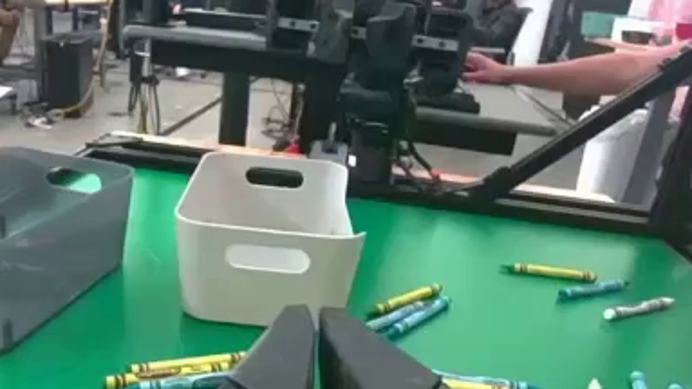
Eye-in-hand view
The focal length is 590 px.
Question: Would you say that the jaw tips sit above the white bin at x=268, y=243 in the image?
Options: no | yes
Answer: no

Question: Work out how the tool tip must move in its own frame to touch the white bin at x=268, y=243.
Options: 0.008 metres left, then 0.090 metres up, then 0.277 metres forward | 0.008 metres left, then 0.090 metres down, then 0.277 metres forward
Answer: 0.008 metres left, then 0.090 metres down, then 0.277 metres forward

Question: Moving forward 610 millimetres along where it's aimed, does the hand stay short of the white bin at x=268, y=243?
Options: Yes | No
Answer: No

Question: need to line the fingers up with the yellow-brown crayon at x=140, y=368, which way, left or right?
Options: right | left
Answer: left

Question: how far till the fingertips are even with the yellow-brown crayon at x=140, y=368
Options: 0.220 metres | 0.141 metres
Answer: 0.220 metres

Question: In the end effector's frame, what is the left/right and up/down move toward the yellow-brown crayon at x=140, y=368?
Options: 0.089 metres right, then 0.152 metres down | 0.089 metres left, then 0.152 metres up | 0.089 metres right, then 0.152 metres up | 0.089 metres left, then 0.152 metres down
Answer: 0.089 metres left, then 0.152 metres down

